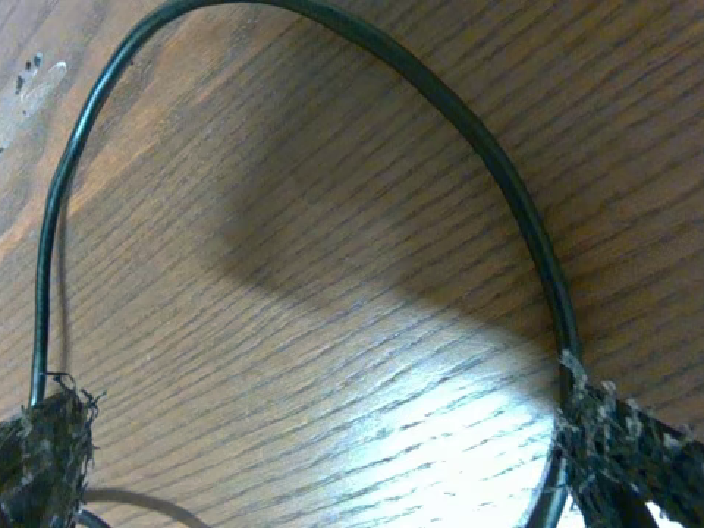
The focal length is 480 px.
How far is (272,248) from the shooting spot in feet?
0.423

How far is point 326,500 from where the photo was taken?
133 mm

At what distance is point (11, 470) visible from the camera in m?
0.067

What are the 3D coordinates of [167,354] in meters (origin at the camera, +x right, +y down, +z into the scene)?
(-0.059, 0.029, 0.147)

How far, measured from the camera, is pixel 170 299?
144mm

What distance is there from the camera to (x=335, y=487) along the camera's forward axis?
132mm

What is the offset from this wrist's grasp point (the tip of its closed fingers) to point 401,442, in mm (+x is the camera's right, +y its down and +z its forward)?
(20, 11, 28)

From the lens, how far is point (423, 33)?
108 mm

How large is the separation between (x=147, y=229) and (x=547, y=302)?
11.4cm

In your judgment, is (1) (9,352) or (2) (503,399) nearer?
(2) (503,399)

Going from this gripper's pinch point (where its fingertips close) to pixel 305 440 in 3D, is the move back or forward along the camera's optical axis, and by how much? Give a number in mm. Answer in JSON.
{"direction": "forward", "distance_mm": 38}

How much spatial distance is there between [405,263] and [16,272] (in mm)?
149

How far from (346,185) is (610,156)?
0.186 feet

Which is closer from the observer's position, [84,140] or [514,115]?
[514,115]

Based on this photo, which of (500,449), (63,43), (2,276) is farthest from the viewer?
(2,276)

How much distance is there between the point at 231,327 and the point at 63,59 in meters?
0.105

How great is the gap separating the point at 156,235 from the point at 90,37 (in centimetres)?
6.6

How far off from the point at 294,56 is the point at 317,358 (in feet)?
0.259

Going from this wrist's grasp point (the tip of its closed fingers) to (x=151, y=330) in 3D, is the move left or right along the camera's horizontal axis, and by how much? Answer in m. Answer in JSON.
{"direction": "left", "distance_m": 0.057}

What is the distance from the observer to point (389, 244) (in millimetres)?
117

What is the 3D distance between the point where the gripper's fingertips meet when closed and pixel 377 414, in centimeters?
3.3

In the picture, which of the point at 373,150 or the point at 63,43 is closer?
the point at 373,150

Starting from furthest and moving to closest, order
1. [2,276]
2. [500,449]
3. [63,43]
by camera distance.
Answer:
1. [2,276]
2. [63,43]
3. [500,449]

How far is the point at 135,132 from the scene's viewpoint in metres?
0.141

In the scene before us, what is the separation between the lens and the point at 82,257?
156 mm

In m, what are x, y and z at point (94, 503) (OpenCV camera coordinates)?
(-0.096, 0.090, 0.170)

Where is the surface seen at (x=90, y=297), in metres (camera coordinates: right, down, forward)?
(-0.090, 0.011, 0.157)
